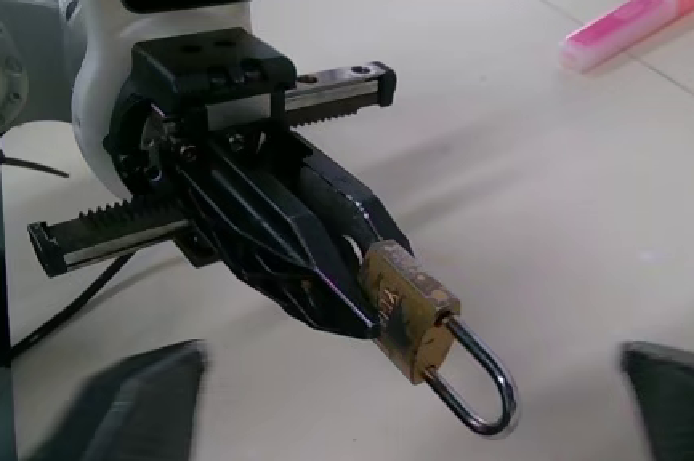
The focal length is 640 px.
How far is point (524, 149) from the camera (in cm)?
33.1
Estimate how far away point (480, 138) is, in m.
0.343
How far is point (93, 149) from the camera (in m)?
0.174
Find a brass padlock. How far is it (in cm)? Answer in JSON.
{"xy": [420, 324], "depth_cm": 12.0}
